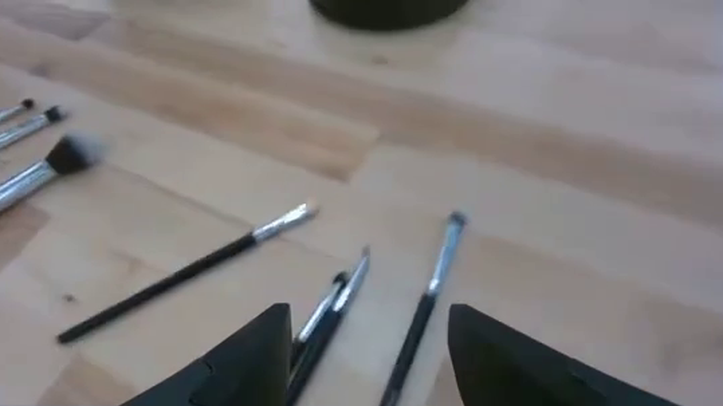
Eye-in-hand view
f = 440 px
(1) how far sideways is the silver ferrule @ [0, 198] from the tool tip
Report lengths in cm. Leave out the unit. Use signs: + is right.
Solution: -20.6
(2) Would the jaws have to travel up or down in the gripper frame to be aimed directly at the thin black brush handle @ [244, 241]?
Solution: down
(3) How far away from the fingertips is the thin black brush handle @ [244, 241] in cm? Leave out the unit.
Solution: 12.6
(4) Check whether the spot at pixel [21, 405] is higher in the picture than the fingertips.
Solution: No
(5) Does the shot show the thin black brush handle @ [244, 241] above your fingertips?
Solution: Yes
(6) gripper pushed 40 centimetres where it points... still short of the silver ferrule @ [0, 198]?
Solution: No
